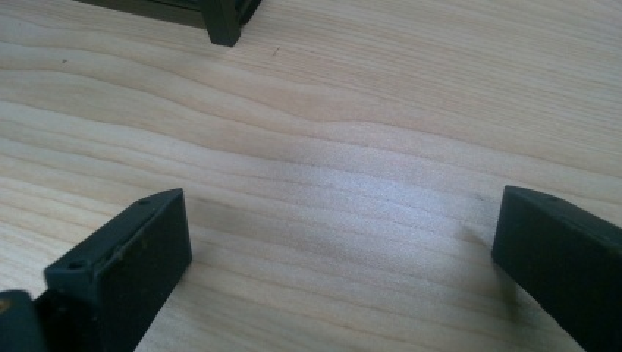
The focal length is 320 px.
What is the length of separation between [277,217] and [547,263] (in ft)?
0.153

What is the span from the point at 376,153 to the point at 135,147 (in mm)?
56

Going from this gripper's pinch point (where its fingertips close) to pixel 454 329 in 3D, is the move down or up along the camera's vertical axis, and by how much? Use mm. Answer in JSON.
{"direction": "down", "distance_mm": 21}

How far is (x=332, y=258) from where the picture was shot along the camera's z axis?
6.3cm

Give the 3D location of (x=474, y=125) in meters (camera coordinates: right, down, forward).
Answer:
(0.040, -0.012, 0.077)

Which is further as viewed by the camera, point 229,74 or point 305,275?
point 229,74

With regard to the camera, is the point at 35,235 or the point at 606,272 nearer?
the point at 606,272

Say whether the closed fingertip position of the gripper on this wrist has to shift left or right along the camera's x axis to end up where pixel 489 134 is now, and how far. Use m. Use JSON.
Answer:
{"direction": "right", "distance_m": 0.034}

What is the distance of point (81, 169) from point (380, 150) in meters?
0.069

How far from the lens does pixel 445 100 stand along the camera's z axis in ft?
0.265

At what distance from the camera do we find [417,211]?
2.66 inches

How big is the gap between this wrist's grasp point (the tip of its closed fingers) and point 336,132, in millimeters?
40

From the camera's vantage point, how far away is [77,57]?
0.088m

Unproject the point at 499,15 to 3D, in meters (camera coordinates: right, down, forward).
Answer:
(0.056, -0.048, 0.094)

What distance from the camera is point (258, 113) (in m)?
0.079

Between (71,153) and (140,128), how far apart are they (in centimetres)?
1.6

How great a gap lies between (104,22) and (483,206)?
114 mm

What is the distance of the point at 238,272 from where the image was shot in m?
0.062

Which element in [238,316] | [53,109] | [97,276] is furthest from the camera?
[53,109]

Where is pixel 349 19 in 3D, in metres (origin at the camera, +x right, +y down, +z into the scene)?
(0.011, -0.046, 0.093)

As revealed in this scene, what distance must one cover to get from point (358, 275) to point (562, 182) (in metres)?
0.051

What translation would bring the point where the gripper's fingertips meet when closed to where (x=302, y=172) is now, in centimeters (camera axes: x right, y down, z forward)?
(-1.1, -0.7, -4.1)

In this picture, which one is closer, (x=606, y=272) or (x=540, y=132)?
(x=606, y=272)

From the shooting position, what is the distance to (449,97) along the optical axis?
81 mm

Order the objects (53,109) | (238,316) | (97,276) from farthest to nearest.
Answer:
(53,109) → (238,316) → (97,276)

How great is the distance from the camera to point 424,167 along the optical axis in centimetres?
7.2

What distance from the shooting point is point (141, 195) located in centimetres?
6.9
